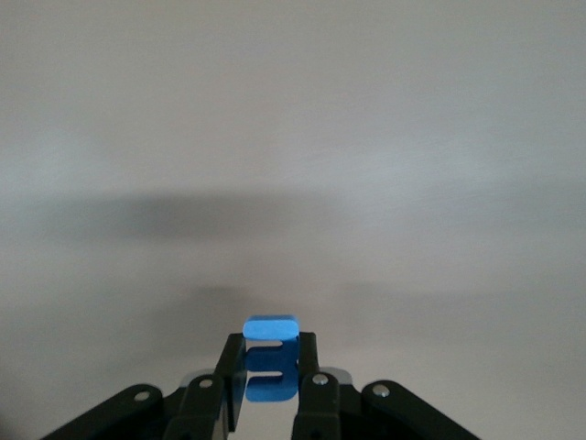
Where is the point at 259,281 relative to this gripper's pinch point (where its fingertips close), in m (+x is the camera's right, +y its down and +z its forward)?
(-0.013, -0.020, 0.069)

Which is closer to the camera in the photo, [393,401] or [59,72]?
[393,401]

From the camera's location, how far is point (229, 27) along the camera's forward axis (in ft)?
0.728

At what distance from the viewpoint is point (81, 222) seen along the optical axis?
0.230 meters

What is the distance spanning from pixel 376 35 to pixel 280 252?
0.151m

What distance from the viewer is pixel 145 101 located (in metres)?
0.225

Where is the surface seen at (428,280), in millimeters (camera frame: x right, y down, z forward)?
(88, 39, 234)

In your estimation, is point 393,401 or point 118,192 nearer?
point 393,401

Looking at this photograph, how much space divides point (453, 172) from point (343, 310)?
11.5cm

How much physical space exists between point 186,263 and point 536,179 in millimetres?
235

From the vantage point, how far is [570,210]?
9.10 inches

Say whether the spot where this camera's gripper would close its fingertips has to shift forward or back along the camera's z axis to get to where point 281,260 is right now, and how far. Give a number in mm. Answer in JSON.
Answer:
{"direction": "forward", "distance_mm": 68}

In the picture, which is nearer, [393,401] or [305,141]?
[393,401]

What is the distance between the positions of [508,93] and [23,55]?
310mm

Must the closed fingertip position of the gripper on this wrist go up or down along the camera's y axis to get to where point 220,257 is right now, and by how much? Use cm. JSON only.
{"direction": "up", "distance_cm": 3.6}

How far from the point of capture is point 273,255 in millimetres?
232

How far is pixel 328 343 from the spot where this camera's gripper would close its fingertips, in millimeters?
82

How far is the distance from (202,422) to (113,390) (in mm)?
189

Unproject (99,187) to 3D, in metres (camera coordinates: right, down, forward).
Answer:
(-0.127, -0.022, 0.228)

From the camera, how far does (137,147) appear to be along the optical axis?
227 mm

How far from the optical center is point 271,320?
15.0 centimetres

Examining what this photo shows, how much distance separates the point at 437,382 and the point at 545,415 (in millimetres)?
78

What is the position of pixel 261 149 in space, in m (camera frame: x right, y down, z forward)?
(-0.022, -0.046, 0.227)

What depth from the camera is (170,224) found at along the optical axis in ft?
0.754

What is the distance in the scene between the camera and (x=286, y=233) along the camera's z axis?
0.231 meters
